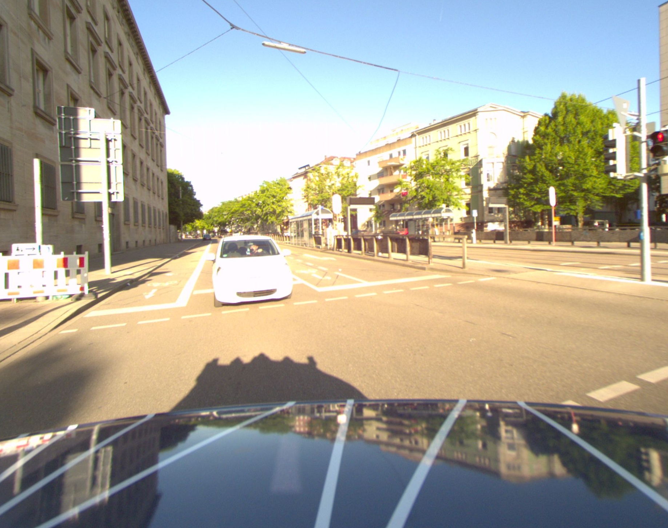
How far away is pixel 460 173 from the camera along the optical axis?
42930 mm

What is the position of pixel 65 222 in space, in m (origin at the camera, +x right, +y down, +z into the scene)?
(-12.75, -2.06, 16.54)

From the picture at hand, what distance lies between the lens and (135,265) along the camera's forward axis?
1823 cm

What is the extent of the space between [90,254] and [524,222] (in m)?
45.6

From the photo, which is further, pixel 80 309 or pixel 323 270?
pixel 323 270

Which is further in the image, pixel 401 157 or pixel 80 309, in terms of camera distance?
pixel 401 157

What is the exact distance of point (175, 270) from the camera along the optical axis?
16.2m

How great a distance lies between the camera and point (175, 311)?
7.69 metres

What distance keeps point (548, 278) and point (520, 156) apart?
33513 mm

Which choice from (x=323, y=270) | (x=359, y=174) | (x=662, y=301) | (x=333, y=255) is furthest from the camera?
(x=359, y=174)

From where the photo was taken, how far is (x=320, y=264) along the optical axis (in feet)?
51.0

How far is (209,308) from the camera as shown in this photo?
7.75 meters

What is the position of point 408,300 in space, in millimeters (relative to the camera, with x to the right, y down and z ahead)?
(1712, 798, 7430)

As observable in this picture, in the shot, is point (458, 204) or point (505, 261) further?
point (458, 204)

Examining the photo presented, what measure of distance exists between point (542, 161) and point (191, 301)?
35.7m

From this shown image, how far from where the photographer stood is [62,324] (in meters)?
6.77

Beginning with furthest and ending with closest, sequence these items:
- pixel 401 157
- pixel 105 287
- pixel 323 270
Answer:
pixel 401 157
pixel 323 270
pixel 105 287

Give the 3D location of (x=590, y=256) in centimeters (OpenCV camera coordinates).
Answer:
(1181, -34, 1460)

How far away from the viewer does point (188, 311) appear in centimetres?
760

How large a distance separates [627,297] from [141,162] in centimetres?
3806

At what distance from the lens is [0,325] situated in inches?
259

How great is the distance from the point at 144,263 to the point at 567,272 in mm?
20219

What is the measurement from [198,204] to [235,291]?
6998cm
